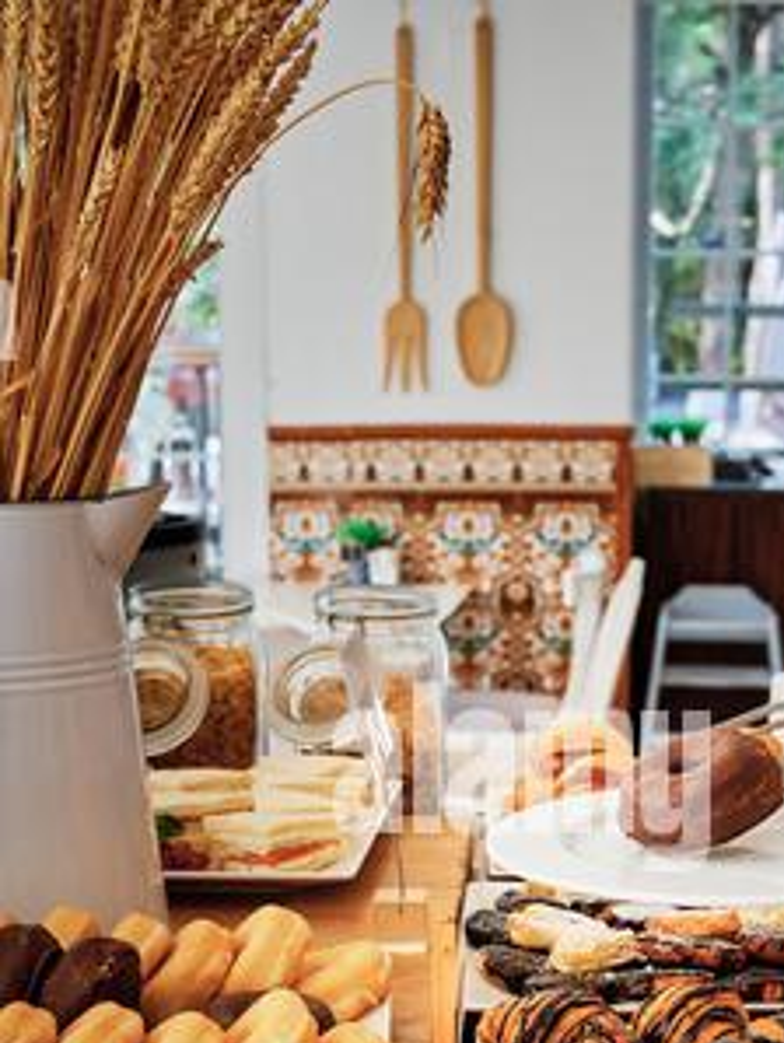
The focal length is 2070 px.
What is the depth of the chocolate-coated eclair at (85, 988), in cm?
116.1
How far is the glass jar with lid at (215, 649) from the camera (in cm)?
187.9
